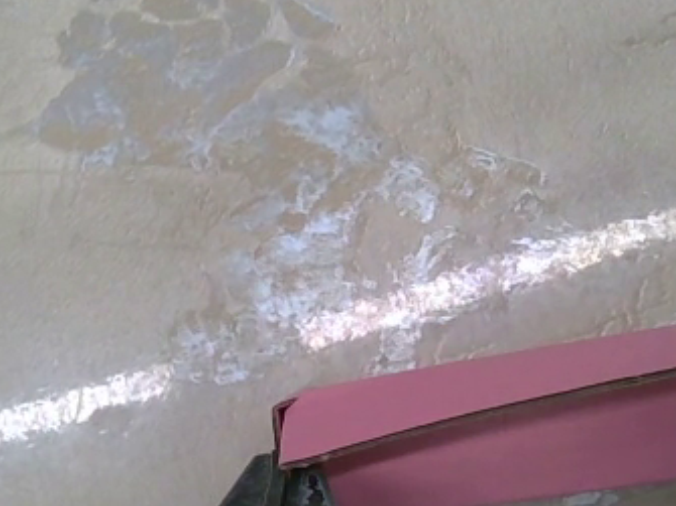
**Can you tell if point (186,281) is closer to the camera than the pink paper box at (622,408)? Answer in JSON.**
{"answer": false}

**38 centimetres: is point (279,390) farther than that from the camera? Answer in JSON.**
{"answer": false}

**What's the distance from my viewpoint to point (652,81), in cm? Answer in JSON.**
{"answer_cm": 24.6}

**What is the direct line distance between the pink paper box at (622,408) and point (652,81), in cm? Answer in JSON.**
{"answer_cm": 13.9}

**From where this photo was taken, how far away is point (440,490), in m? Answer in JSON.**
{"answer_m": 0.144}

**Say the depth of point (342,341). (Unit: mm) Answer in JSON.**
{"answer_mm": 232}

